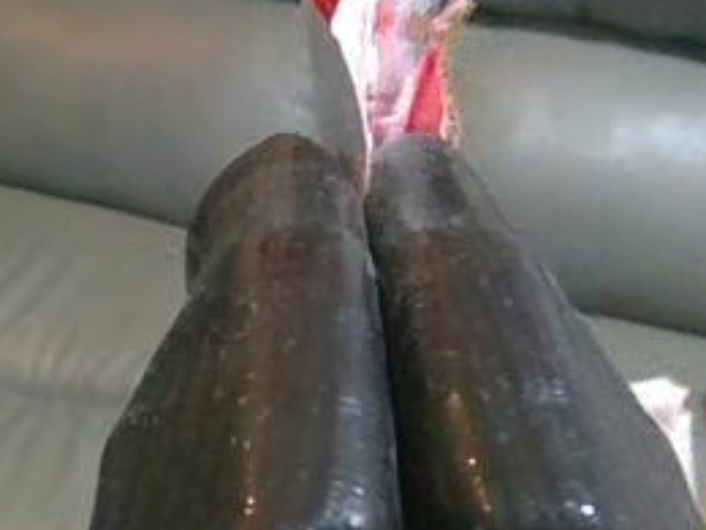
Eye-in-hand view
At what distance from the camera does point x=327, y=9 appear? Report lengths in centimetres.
Its depth is about 10.4 centimetres.
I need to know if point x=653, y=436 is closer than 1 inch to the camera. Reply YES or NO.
NO
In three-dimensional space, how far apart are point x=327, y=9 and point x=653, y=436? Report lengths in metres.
Roughly 0.054 metres.
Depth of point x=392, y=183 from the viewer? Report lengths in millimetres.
The depth is 90 millimetres.
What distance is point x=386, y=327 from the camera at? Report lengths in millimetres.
Maybe 72 millimetres.
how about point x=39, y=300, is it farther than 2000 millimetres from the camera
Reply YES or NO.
NO
